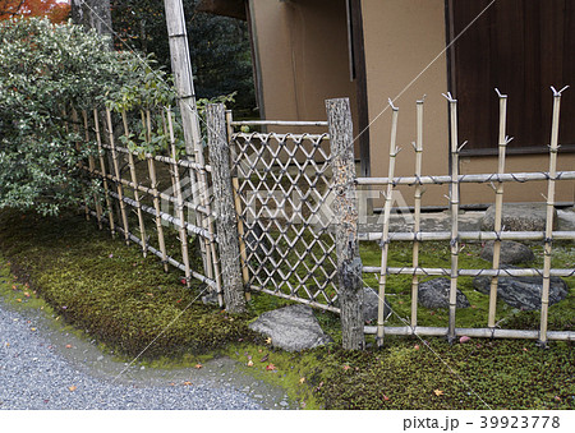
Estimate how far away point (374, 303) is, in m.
3.998
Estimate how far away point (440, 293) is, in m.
4.133
